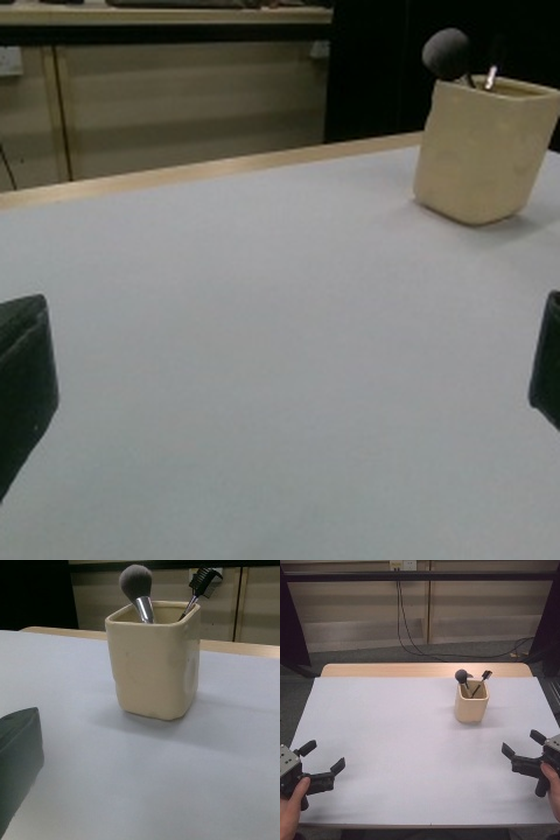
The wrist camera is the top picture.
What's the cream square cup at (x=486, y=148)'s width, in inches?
3.9 inches

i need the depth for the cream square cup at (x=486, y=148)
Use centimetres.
39.8 centimetres

